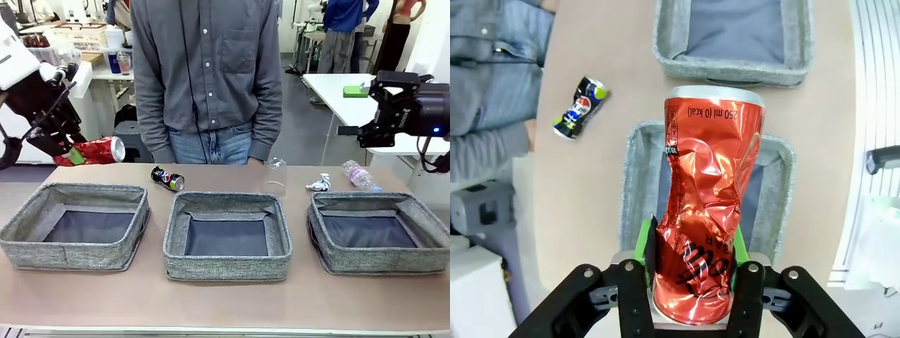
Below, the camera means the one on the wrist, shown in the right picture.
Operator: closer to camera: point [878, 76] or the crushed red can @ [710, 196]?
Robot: The crushed red can @ [710, 196]
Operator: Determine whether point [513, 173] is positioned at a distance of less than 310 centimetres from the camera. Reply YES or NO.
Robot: YES
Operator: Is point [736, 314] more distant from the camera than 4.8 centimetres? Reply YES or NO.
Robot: YES
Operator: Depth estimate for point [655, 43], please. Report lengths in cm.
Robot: 31.9 centimetres
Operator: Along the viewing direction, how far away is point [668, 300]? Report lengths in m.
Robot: 0.133 metres
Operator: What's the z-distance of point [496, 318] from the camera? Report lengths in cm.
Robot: 147.3 centimetres
